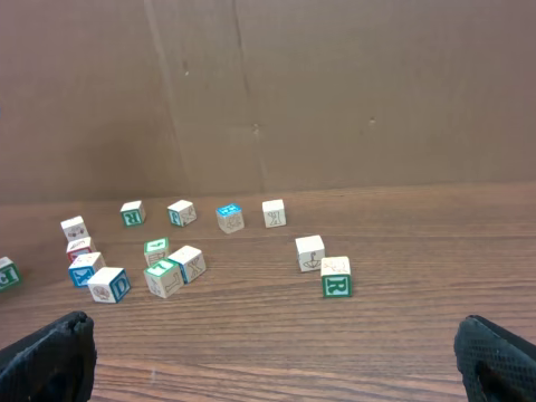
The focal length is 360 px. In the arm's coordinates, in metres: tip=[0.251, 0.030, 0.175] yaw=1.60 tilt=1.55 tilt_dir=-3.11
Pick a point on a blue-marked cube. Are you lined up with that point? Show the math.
Blue-marked cube: at (87, 264)
Going straight down, the gripper lands: below the image
Gap right in the image ≈ -0.270 m
Gap up in the image ≈ 0.299 m
Image right, in the arm's axes = (cos(yaw), sin(yaw)) = (cos(1.60), sin(1.60)) = (-0.029, 1.000)
Image up, in the arm's axes = (-sin(yaw), cos(yaw)) = (-1.000, -0.029)
Move = gap right × image right + gap up × image up = -0.270 × (-0.029, 1.000) + 0.299 × (-1.000, -0.029) = (-0.291, -0.279) m
New position = tip + move = (0.251, 0.030) + (-0.291, -0.279) = (-0.040, -0.249) m
Distance to move = √((-0.291)² + (-0.279)²) = 0.403 m
Lined up (within 0.02 m)? 0.403 ≥ 0.02, so no
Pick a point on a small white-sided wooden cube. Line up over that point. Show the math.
Small white-sided wooden cube: at (310, 246)
Going straight down, the gripper lands: below the image
Gap right in the image ≈ 0.009 m
Gap up in the image ≈ 0.285 m
Image right, in the arm's axes = (cos(yaw), sin(yaw)) = (cos(1.60), sin(1.60)) = (-0.029, 1.000)
Image up, in the arm's axes = (-sin(yaw), cos(yaw)) = (-1.000, -0.029)
Move = gap right × image right + gap up × image up = 0.009 × (-0.029, 1.000) + 0.285 × (-1.000, -0.029) = (-0.285, 0.001) m
New position = tip + move = (0.251, 0.030) + (-0.285, 0.001) = (-0.034, 0.031) m
Distance to move = √((-0.285)² + 0.001²) = 0.285 m
Lined up before the move (within 0.02 m)? 0.285 ≥ 0.02, so no
